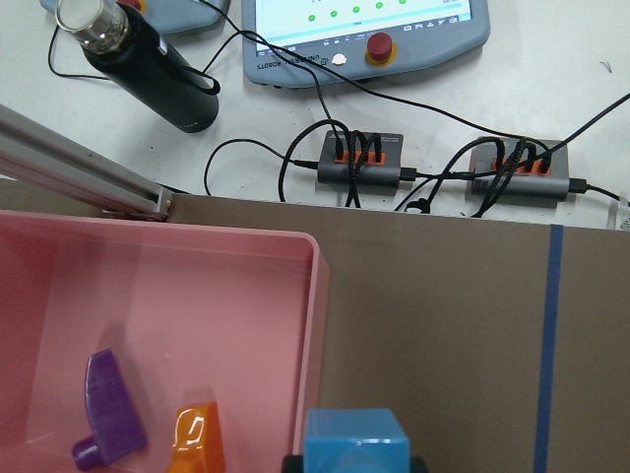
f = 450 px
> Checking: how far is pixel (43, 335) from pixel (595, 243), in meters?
Around 0.546 m, point to point.
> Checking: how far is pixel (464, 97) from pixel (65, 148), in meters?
Around 0.428 m, point to point.
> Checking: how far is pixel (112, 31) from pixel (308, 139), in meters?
Around 0.247 m, point to point.
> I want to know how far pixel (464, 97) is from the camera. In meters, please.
Estimated at 0.541 m.
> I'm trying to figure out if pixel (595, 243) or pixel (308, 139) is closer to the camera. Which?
Pixel (595, 243), by the look of it.
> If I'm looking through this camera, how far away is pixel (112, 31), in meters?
Roughly 0.415 m.
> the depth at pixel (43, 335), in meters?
It's about 0.484 m away.
